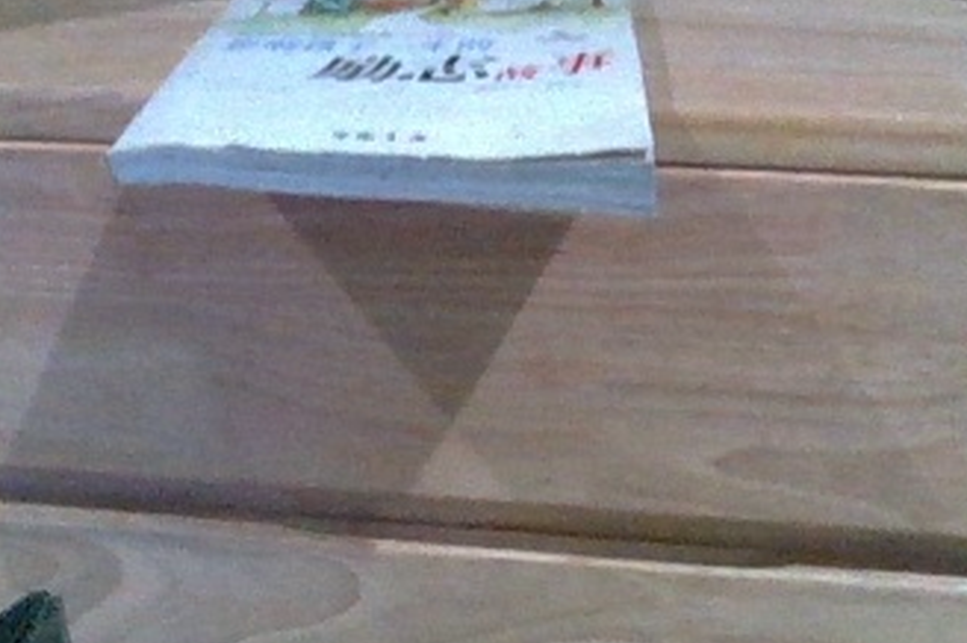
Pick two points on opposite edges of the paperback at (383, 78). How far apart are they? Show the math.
True size ≈ 13.8 cm
Endpoints: (166, 78), (644, 78)
Size in pixels = 644 - 166 = 478 px
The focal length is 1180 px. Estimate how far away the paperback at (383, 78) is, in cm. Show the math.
Depth = focal length · true size / size in pixels = 1180 · 13.8 / 478 = 34.1 cm
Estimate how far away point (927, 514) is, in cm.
40.3
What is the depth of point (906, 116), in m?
0.334
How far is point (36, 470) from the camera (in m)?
0.455
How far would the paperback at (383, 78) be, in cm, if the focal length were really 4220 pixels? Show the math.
Depth = focal length · true size / size in pixels = 4220 · 13.8 / 478 = 121.8 cm
